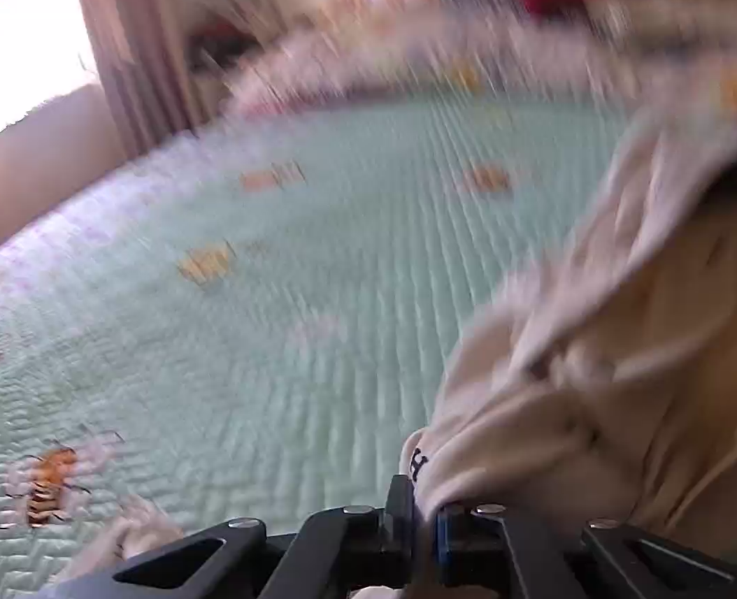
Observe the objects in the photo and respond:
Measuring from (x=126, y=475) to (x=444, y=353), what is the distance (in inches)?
9.82

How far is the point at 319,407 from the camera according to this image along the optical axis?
34.8 centimetres

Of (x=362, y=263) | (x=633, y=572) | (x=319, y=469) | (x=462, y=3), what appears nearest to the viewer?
(x=633, y=572)

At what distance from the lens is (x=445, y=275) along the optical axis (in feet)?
1.501

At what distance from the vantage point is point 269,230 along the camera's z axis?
2.182 ft

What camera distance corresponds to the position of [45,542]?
295mm

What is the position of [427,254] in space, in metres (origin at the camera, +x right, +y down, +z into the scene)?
(0.056, -0.044, 0.501)

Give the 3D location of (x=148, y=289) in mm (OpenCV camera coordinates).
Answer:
(-278, -19, 620)

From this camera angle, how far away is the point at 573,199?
53.9 cm

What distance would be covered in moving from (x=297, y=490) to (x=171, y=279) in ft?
1.359

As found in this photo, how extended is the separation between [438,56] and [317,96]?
1.515 ft

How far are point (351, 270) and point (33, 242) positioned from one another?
3.564 feet

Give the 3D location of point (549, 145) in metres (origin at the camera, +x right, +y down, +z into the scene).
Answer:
(0.258, -0.232, 0.713)

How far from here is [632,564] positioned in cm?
6.7

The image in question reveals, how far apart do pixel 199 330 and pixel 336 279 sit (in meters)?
0.142

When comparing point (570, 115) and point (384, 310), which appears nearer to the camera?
point (384, 310)

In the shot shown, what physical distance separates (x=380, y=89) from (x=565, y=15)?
1.689 feet

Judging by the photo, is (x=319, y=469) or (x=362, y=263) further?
(x=362, y=263)

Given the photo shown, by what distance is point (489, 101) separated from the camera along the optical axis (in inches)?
41.44

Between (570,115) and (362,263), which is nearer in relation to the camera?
(362,263)

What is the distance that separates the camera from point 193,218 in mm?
818

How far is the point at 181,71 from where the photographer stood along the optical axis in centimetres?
224.2

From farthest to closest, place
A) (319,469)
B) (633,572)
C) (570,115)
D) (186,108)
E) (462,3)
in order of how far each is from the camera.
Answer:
(186,108)
(462,3)
(570,115)
(319,469)
(633,572)
